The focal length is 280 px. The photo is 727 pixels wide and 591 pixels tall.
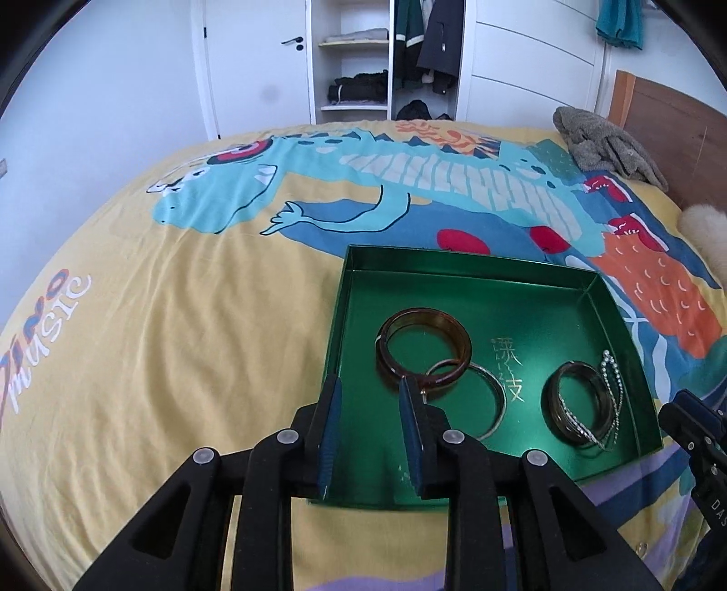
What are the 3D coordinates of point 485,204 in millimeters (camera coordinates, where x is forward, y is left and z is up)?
(373, -172, 158)

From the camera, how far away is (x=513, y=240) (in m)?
0.320

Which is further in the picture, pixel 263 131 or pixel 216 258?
pixel 263 131

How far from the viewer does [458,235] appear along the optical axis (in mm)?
322

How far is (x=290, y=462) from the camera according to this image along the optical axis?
2.78 inches

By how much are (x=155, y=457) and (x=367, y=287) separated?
253 millimetres

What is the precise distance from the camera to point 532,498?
0.049 metres

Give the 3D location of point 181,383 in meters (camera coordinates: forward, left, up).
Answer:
(0.200, 0.166, -0.065)

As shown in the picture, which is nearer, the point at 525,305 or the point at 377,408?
the point at 377,408

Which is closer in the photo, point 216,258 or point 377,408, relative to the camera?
point 377,408

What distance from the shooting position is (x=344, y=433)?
0.184m

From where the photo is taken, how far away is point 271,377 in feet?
0.689

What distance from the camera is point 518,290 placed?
271 millimetres

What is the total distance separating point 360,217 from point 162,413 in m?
0.316

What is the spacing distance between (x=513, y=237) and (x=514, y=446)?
25.9 centimetres

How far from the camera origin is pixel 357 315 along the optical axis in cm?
25.1

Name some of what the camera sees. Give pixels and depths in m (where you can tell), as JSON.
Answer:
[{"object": "yellow dinosaur-print cover", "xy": [182, 296], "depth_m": 0.261}, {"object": "thin silver bangle", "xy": [493, 400]}, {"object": "grey towel", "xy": [605, 146]}, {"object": "shallow green tray", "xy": [477, 273], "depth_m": 0.275}, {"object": "open wardrobe", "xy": [386, 59]}]

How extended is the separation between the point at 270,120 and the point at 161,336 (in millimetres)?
2073
